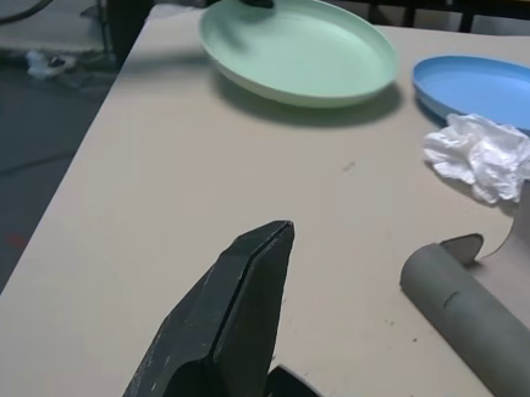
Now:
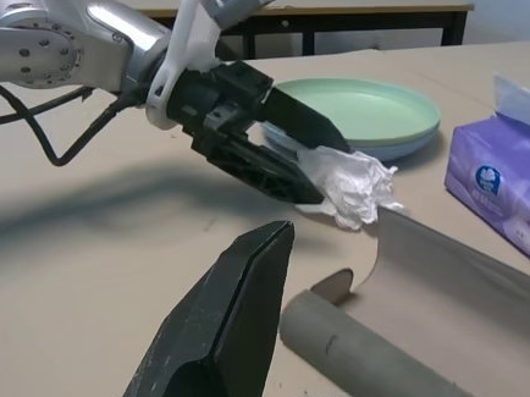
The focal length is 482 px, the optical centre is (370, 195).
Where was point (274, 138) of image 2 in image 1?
[423, 100]
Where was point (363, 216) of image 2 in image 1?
[501, 192]
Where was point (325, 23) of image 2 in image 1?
[489, 7]
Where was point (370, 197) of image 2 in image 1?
[513, 173]
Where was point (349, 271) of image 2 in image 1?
[480, 238]
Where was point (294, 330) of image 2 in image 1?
[416, 278]
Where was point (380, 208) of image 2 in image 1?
[526, 182]
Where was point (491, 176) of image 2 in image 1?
out of view
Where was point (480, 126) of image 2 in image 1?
out of view
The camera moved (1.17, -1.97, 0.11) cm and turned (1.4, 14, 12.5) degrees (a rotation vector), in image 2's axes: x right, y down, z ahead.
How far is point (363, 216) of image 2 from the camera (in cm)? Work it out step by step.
Match in image 1: (501, 192)
Lens distortion: small
Without the rotation = (501, 192) rotated by (-1.4, -14, -12.5) degrees = (379, 189)
Parallax in y = 189 - 216 = -27 px
Pixels from centre = 189 - 195 = -6 px
Depth = (focal length * move down - pixels from centre * move ahead) / parallax = (482 * (-1.97) - (-6) * 0.11) / (-27) = (-949.54 - (-0.66)) / (-27) = -948.88 / (-27) = 35.1 cm
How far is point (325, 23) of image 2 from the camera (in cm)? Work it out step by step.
Match in image 1: (489, 7)
Lens distortion: small
Without the rotation = (489, 7) rotated by (-1.4, -14, -12.5) degrees = (329, 16)
Parallax in y = 16 - 23 = -7 px, too small to triangulate
Estimated depth: about 129.5 cm
